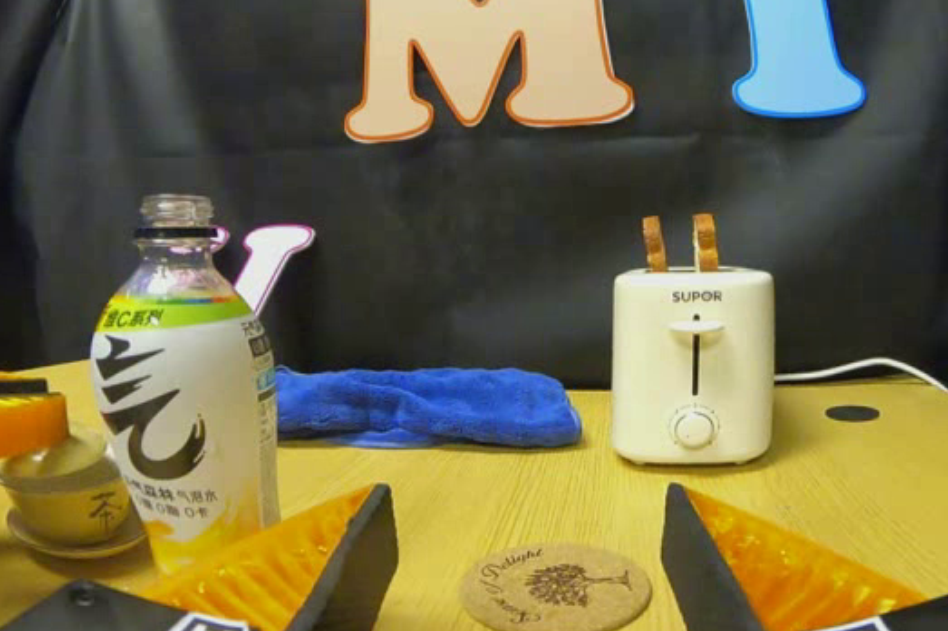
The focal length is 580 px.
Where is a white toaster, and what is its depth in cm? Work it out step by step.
Position in the image: (693, 354)
Edge pixels: (613, 365), (773, 365)
Size in pixels = 773 - 613 = 160 px
True size ≈ 11.7 cm
Distance = focal length * true size / size in pixels = 580 * 11.7 / 160 = 42.4 cm
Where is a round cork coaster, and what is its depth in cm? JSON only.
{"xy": [548, 590], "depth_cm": 23.6}
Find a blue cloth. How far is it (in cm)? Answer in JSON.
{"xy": [377, 408], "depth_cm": 49.5}
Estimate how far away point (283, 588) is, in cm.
8.5
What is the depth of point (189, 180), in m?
0.841
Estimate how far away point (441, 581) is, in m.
0.250
